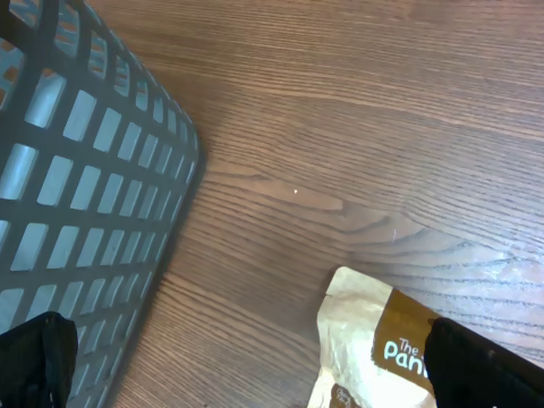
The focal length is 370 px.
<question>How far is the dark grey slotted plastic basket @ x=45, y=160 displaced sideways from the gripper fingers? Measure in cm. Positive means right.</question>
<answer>-9.6</answer>
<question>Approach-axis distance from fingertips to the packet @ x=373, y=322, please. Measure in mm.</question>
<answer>127</answer>
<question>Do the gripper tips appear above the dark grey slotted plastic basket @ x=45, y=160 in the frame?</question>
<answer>no</answer>
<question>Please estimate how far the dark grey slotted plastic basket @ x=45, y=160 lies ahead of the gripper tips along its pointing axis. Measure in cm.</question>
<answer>9.7</answer>
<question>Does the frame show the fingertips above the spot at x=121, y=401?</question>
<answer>yes</answer>
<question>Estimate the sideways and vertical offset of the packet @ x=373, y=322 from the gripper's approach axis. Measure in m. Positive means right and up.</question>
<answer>[+0.090, -0.118]</answer>
